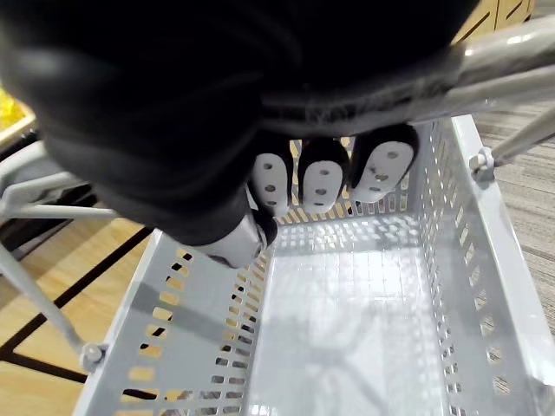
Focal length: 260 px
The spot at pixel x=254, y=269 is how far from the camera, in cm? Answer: 34.8
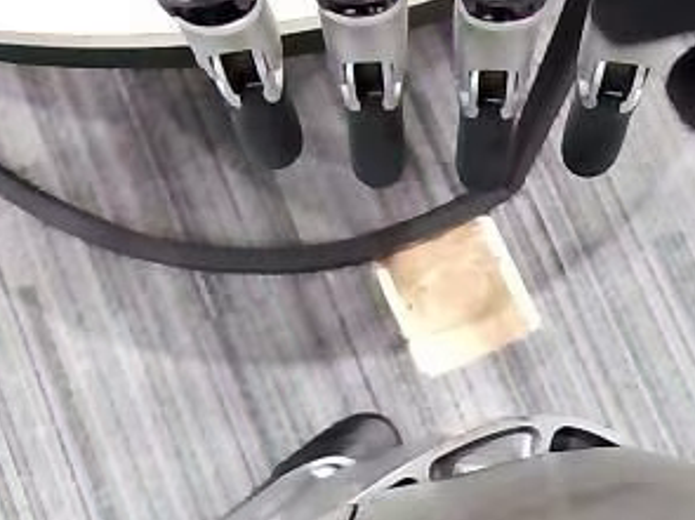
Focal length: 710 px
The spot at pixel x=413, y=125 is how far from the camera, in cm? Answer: 67.3
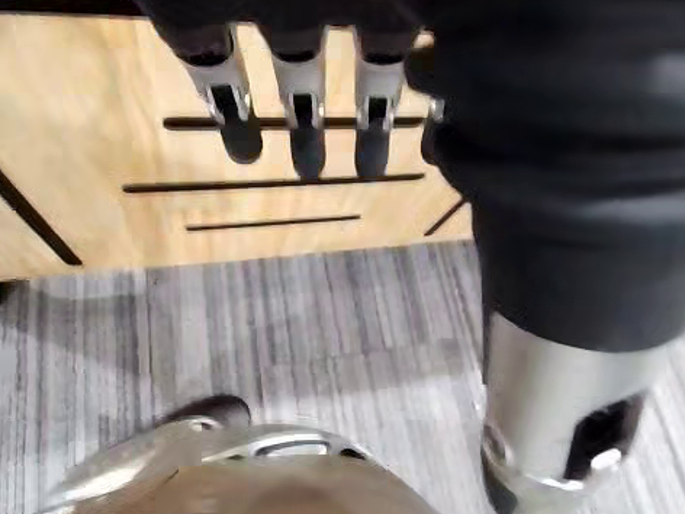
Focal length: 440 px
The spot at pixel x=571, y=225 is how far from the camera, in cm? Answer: 6.0
